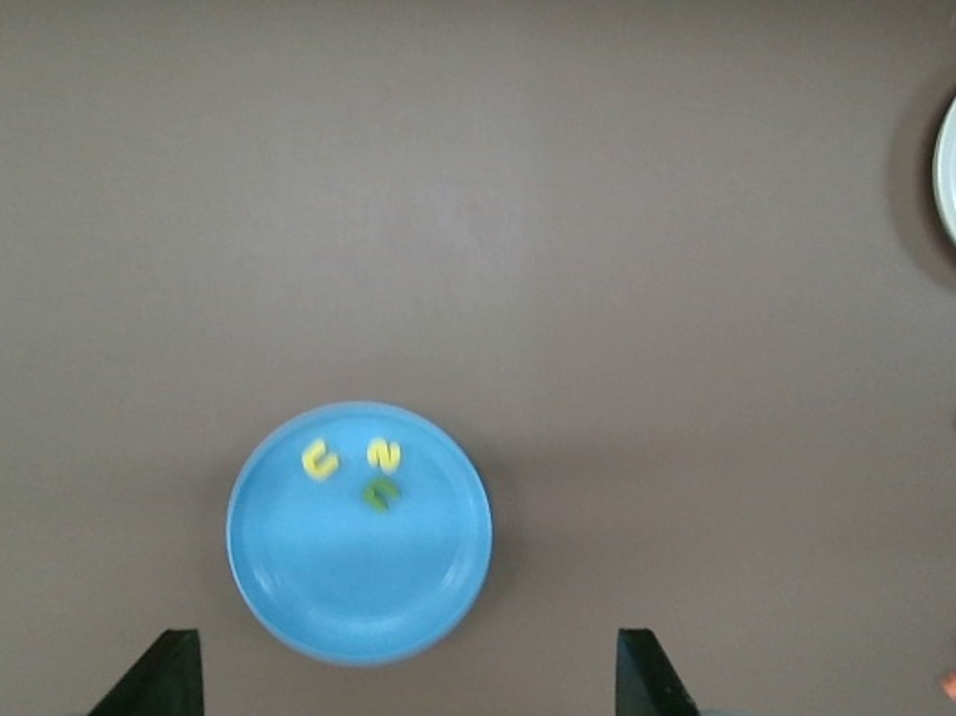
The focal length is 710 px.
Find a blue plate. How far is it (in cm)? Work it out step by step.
Location: (360, 558)
Endpoints: (228, 534), (491, 534)
Size in the image = 491 − 228 = 263 px
True size ≈ 19.9 cm
Depth = focal length × true size ÷ size in the image = 710 × 19.9 ÷ 263 = 53.7 cm
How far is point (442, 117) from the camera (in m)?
0.532
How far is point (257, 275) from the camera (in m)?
0.533
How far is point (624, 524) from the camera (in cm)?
56.6
